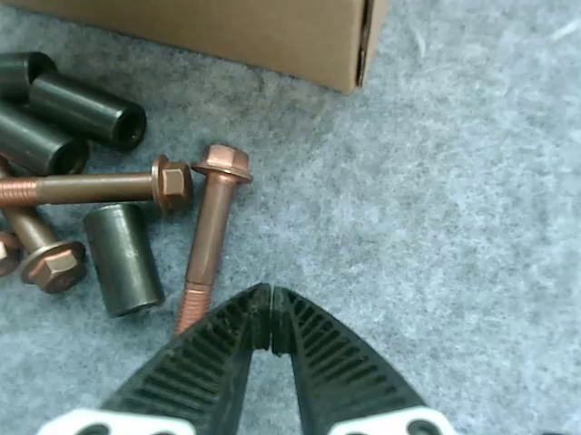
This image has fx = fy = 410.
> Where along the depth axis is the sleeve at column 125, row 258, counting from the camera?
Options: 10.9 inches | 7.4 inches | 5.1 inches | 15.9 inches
5.1 inches
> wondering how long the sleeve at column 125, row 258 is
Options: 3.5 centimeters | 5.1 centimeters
3.5 centimeters
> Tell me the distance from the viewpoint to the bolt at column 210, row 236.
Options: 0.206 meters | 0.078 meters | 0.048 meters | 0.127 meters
0.127 meters
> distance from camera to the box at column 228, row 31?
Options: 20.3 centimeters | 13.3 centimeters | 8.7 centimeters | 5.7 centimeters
13.3 centimeters
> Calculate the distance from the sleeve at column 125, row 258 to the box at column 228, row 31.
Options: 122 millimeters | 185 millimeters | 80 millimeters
80 millimeters
